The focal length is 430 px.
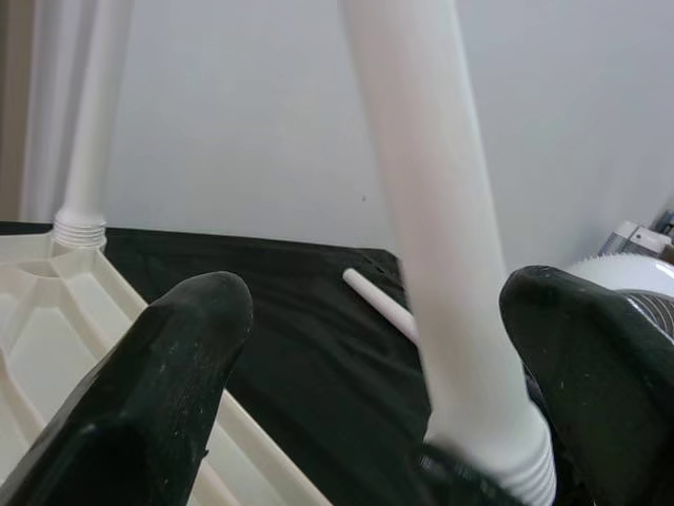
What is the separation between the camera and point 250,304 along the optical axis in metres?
0.098

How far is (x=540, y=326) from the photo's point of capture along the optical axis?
0.085 metres

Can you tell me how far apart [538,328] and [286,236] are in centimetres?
68.3

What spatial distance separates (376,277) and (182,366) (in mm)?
733

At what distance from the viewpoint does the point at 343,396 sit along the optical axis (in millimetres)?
458

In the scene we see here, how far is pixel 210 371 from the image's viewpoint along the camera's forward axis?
0.072m

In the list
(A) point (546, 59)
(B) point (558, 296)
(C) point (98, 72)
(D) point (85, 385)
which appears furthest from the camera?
(A) point (546, 59)

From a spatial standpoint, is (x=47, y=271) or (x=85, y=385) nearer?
(x=85, y=385)

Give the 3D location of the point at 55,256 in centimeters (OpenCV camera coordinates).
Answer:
(-28.5, 0.4, 42.5)

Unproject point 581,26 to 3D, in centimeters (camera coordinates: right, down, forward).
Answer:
(43.8, -41.0, 77.3)

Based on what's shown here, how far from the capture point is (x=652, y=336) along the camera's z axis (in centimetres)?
6.6

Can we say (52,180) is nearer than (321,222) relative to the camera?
Yes

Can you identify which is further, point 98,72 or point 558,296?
point 98,72

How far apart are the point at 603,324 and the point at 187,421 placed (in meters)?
0.068

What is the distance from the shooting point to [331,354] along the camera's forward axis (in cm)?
51.7

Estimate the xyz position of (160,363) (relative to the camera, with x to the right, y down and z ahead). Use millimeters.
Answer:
(-26, 16, 62)

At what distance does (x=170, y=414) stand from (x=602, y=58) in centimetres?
100.2

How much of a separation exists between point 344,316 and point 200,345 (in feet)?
1.797

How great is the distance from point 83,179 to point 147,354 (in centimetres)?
43.8

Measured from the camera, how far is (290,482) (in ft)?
1.005

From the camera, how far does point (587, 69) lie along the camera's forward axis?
31.91 inches

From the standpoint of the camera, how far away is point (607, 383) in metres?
0.068

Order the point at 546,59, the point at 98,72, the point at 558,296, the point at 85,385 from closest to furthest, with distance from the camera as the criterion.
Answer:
the point at 85,385 < the point at 558,296 < the point at 98,72 < the point at 546,59
